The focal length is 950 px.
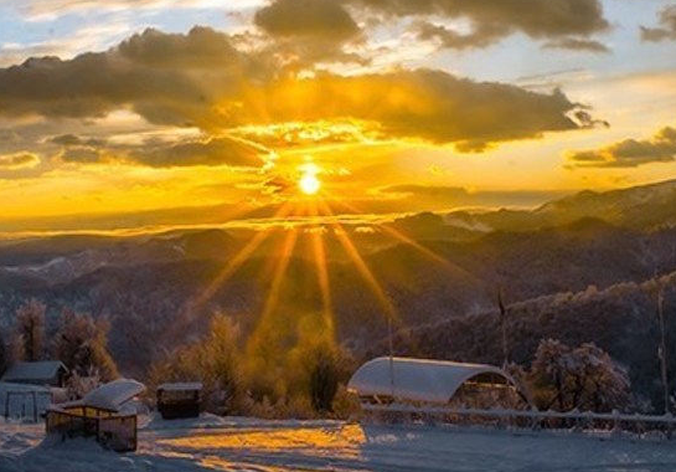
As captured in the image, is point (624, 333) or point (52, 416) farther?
point (624, 333)

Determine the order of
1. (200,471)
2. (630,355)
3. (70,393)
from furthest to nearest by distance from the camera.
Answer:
(630,355)
(70,393)
(200,471)

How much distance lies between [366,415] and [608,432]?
9.59m

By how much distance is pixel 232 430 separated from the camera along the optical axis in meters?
33.2

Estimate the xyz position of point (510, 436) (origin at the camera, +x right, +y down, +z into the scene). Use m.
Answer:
(5.05, 5.88, 28.28)

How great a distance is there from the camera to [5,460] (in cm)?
2240

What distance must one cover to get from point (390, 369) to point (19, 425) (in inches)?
555

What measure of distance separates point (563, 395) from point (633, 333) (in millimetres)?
28894

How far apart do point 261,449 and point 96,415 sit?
4784mm

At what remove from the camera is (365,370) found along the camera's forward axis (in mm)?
38677

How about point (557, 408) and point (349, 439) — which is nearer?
point (349, 439)

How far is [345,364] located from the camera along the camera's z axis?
6496 centimetres

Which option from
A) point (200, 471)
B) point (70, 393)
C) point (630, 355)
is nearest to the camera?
point (200, 471)

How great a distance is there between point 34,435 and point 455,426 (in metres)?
13.2

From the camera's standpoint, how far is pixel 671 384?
6952cm

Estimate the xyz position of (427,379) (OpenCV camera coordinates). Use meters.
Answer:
(3.35, 5.39, 36.08)

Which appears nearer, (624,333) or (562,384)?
(562,384)

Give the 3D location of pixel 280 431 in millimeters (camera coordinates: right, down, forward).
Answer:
(-1936, 6582, 32204)

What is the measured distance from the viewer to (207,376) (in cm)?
6257

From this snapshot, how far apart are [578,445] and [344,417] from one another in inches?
615

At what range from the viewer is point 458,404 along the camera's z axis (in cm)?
3650

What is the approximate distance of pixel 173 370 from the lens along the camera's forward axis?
67338 mm

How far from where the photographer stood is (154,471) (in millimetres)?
22039
